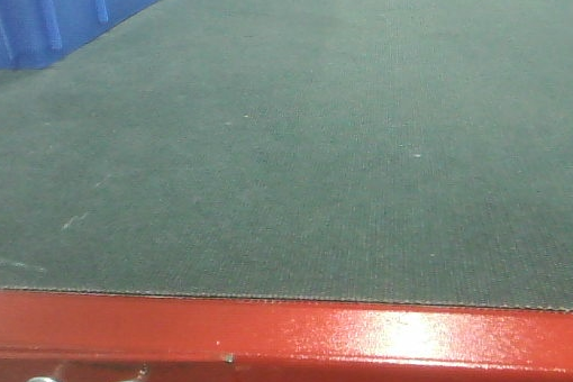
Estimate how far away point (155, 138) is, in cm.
42.5
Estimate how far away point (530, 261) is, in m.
0.283
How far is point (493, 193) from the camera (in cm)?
34.4
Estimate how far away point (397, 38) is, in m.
0.676
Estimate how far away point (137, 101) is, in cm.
49.9
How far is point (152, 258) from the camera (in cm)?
29.4
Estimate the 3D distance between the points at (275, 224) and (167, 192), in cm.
8.2
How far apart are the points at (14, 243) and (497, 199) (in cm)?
27.9
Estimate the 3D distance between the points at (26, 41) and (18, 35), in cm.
0.8
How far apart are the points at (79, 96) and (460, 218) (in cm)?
37.3
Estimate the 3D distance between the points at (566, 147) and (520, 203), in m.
0.092
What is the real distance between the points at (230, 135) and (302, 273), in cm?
17.9
